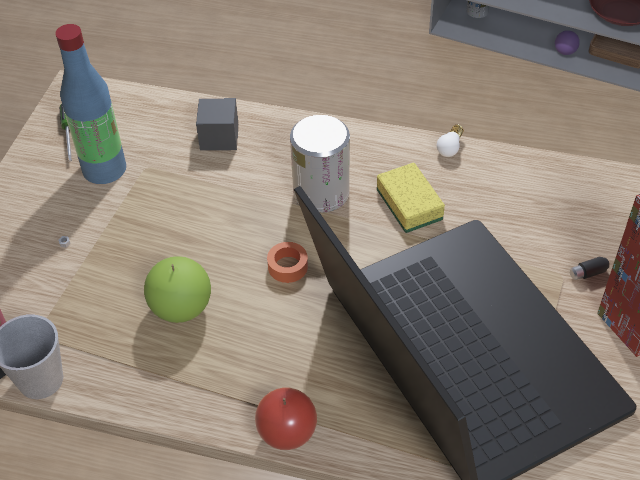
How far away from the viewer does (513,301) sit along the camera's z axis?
1.184 meters

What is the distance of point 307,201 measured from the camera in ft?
3.411

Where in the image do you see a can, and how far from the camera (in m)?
[321,161], 1.218 m

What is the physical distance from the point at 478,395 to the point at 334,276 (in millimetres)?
206

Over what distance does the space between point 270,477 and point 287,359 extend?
0.884 metres

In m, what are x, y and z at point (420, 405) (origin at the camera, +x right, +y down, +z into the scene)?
(0.104, 0.172, 1.037)

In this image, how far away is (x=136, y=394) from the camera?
112.8 cm

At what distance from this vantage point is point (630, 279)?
43.14 inches

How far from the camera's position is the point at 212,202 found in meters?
1.311

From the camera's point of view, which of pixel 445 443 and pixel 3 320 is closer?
pixel 445 443

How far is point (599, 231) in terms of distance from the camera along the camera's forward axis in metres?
1.269

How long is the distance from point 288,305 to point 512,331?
0.266 metres

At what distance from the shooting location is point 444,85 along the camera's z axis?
2697 millimetres

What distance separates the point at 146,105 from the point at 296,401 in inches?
22.71

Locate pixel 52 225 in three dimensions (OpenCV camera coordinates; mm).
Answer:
(-346, -19, 1293)

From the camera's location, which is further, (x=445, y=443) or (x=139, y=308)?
(x=139, y=308)

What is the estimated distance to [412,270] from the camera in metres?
1.215

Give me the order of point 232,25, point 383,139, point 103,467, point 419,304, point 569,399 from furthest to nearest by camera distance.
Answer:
1. point 232,25
2. point 103,467
3. point 383,139
4. point 419,304
5. point 569,399
